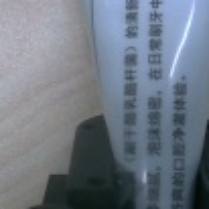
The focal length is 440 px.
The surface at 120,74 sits 0.08 meters from the camera.
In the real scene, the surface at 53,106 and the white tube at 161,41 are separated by 0.04 meters, point to point.
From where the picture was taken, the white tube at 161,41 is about 0.08 meters away.
